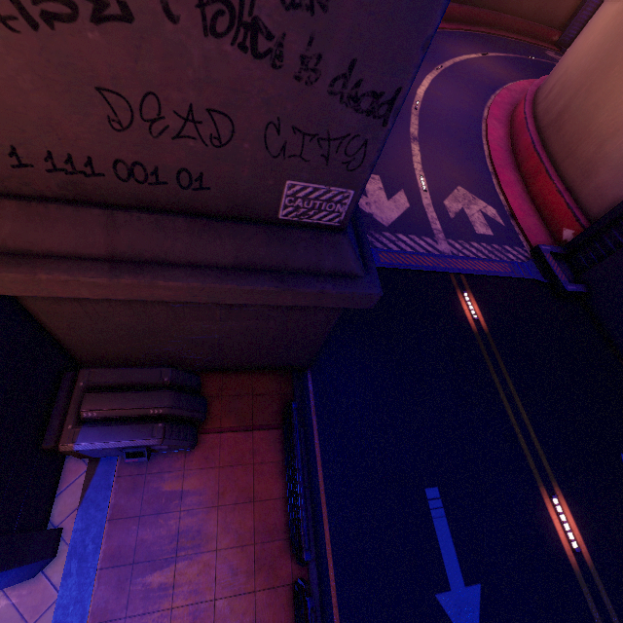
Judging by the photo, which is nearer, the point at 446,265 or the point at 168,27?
the point at 168,27

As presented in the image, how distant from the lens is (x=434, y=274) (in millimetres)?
11672

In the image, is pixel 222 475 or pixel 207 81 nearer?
pixel 207 81

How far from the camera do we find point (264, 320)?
18.9 feet

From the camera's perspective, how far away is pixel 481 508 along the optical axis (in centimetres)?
762

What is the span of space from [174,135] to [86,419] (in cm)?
486

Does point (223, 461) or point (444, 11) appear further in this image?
point (223, 461)

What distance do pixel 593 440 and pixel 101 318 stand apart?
43.8 ft

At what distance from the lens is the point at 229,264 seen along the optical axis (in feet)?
14.3

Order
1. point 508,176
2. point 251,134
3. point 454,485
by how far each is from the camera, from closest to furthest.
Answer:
point 251,134 < point 454,485 < point 508,176

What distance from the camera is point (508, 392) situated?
965 centimetres

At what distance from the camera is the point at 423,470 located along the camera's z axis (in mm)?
7762

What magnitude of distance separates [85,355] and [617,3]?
2769 centimetres

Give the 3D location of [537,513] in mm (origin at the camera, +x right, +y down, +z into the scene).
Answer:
(5739, 5122, 7898)

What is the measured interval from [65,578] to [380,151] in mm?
8105

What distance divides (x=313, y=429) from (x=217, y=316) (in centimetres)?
393

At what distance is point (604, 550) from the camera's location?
7.82 m

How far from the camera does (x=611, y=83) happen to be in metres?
14.0

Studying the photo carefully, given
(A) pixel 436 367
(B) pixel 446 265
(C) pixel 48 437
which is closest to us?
(C) pixel 48 437

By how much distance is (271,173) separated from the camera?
3680mm

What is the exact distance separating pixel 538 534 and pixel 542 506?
0.71 meters

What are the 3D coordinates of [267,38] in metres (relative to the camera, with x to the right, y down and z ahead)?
(-0.37, -2.28, 2.60)

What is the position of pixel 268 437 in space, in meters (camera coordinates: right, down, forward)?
(-0.99, 2.87, 7.10)
